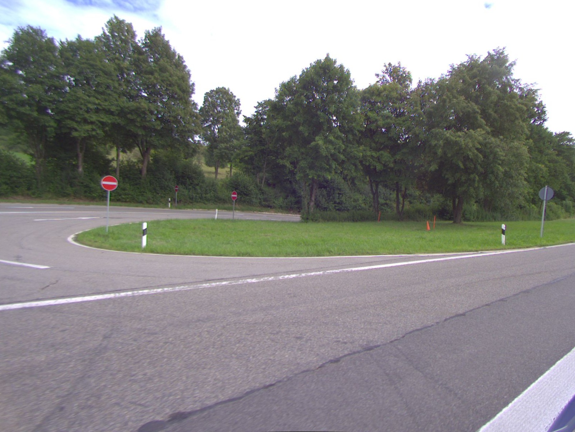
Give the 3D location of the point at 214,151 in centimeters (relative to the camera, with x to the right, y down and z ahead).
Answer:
(-1436, -1236, 7127)

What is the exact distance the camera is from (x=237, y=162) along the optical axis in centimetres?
5306

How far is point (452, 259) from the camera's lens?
11.1m

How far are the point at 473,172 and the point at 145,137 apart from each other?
31.3 metres

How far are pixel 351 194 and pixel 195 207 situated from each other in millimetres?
26676

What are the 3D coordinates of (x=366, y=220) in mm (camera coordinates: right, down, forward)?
(7753, 467, 34877)

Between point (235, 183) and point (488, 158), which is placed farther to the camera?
point (235, 183)

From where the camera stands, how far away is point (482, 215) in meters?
41.3

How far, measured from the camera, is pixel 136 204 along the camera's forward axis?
38.0m

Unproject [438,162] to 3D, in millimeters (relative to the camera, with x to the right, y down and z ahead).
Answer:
(12282, -4129, 28331)

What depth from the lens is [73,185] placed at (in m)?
36.8

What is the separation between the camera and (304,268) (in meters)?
9.23

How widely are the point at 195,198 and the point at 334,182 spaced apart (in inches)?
897

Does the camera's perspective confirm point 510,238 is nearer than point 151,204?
Yes

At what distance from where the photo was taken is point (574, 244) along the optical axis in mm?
16649

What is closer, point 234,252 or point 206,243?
point 234,252

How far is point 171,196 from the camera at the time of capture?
42050 mm

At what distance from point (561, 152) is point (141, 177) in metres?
55.2

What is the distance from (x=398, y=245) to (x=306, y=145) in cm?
1932

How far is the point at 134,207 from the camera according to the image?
36116 mm

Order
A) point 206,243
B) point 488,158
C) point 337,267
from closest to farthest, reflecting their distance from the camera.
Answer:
point 337,267
point 206,243
point 488,158

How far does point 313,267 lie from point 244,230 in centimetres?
1315

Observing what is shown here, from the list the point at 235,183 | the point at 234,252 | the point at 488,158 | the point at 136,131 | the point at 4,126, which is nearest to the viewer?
the point at 234,252
